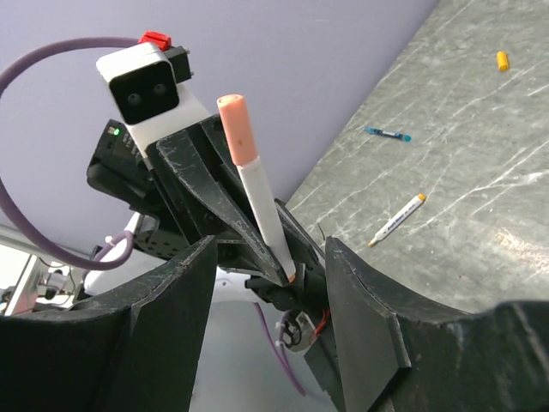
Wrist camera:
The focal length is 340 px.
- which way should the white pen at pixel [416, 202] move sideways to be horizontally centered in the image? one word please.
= left
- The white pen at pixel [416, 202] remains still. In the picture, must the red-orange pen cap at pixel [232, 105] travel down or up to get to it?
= down
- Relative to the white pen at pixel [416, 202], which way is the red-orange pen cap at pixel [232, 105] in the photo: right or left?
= left
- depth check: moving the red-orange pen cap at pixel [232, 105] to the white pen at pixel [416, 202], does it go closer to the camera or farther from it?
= farther
